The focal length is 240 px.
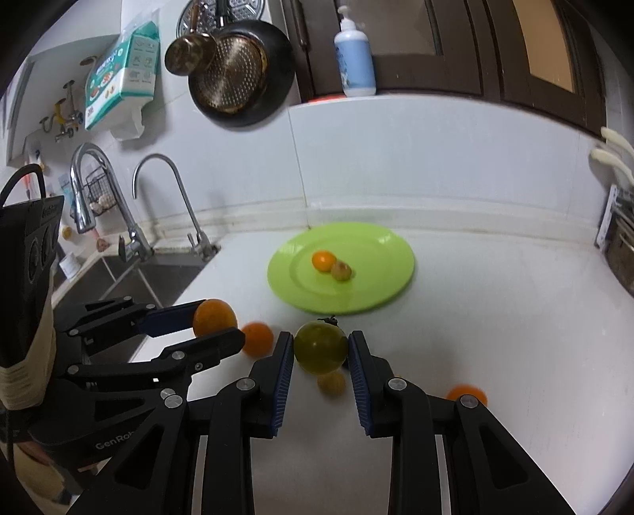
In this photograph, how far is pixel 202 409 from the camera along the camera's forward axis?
6.3cm

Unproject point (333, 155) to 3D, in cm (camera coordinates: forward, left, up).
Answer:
(39.9, -2.3, 20.8)

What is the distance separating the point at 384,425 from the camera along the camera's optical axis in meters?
0.062

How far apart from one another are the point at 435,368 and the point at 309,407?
0.131 metres

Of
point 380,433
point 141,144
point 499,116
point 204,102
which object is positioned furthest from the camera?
point 141,144

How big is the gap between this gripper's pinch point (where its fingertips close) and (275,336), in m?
0.170

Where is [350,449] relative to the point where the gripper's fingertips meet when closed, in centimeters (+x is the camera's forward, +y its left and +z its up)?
(3.9, -2.5, -11.5)

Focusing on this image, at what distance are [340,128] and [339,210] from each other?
0.510 feet

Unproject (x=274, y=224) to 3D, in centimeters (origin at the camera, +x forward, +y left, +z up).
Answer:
(50.6, 9.7, 10.2)

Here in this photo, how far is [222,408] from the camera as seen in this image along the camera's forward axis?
0.198ft

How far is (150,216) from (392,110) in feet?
2.332

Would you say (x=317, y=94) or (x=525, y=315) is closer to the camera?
(x=525, y=315)

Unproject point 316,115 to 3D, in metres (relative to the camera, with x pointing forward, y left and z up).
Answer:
(0.357, 0.007, 0.269)

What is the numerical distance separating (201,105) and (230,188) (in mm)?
201

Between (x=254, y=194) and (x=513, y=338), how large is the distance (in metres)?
0.521

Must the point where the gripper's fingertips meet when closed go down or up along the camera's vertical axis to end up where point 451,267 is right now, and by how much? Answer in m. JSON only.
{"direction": "up", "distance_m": 0.044}

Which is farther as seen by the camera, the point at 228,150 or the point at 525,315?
the point at 228,150

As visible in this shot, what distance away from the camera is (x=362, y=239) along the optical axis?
1.338ft

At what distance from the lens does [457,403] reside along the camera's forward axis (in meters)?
0.061

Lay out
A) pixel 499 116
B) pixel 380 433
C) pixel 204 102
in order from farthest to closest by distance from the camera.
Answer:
1. pixel 204 102
2. pixel 499 116
3. pixel 380 433

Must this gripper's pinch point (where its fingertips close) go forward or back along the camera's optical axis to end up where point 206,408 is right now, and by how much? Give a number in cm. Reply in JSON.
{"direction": "back", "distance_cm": 6.6}

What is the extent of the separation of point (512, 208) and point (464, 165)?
133mm

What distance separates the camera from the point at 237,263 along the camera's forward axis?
432 millimetres

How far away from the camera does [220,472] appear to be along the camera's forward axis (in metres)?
0.039

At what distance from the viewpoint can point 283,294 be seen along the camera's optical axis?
1.040 feet

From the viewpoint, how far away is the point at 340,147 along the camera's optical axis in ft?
1.268

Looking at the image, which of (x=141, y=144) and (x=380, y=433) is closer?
(x=380, y=433)
